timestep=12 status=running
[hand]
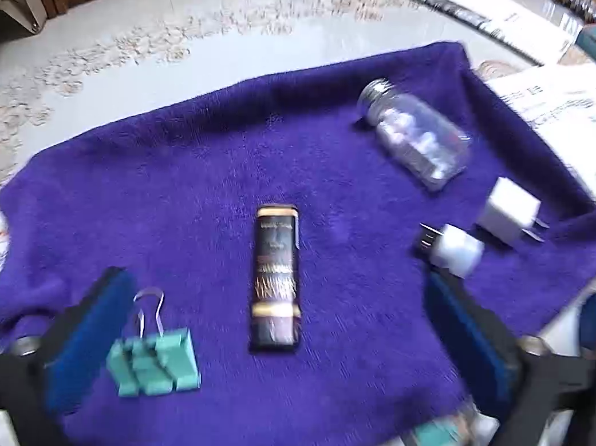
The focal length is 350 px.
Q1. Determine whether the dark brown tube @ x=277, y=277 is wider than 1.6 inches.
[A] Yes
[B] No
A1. [B]

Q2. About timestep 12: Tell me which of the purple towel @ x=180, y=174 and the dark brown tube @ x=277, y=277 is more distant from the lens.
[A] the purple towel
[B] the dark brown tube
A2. [A]

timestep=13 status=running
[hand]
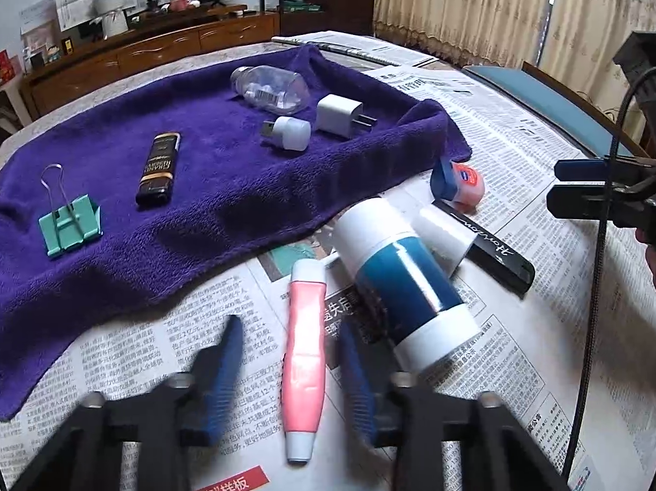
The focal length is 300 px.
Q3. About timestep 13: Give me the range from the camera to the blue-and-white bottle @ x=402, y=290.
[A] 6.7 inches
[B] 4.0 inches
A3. [B]

